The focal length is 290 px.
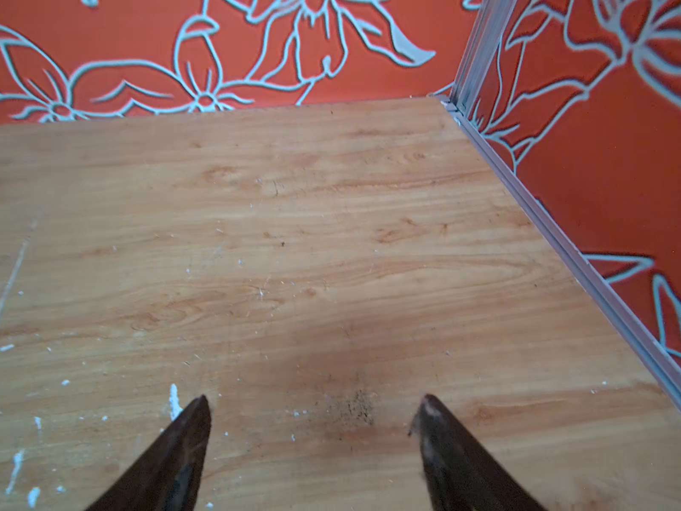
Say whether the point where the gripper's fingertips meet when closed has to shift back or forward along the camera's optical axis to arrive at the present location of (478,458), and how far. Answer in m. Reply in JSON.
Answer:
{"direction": "back", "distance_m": 0.024}

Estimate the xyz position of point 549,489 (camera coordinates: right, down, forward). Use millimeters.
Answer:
(134, 141, 203)

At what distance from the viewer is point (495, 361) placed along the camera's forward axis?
249 millimetres

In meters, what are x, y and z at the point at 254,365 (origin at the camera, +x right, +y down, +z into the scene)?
(-0.071, 0.083, 0.228)

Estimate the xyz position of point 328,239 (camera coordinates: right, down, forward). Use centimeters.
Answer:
(-1.5, -1.7, 30.9)

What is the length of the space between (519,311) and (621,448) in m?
0.10

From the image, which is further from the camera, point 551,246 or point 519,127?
point 519,127

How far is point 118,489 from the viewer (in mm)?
57

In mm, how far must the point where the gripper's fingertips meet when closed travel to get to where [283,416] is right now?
135

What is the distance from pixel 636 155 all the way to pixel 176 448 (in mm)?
450

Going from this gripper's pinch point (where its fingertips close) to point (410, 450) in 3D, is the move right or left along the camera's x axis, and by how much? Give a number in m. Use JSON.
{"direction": "right", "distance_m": 0.057}

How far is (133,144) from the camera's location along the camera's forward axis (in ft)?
1.25

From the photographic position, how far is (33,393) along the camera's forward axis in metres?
0.20

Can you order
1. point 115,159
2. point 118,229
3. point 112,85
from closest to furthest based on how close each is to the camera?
point 118,229, point 115,159, point 112,85

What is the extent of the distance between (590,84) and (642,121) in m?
0.07

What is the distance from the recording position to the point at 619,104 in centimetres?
33.0

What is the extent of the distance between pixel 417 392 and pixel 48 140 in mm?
570

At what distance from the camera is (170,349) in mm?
228

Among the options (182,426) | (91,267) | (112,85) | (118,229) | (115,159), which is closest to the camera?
(182,426)

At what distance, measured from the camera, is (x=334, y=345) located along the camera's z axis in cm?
24.4

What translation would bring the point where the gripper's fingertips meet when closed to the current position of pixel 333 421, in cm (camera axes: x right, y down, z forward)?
(0.4, 6.5, 11.6)

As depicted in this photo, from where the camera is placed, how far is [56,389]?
0.20 m

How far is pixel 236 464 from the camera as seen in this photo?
191 mm

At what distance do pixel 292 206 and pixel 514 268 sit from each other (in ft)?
0.80

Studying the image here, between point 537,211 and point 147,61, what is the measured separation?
1.999 ft

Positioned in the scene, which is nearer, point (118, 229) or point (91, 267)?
point (91, 267)
